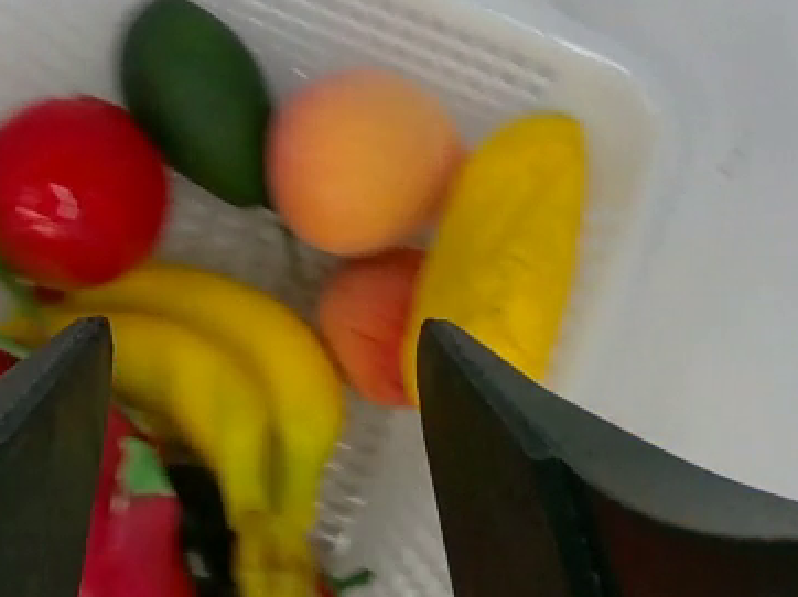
Looking through the camera, the red fruit at pixel <69, 181> is about 12.2 in away.
To fit around the orange-red fruit at pixel <362, 144>, the fingers should spread 2.8 in.
The depth of the orange-red fruit at pixel <362, 144> is 12.4 in.
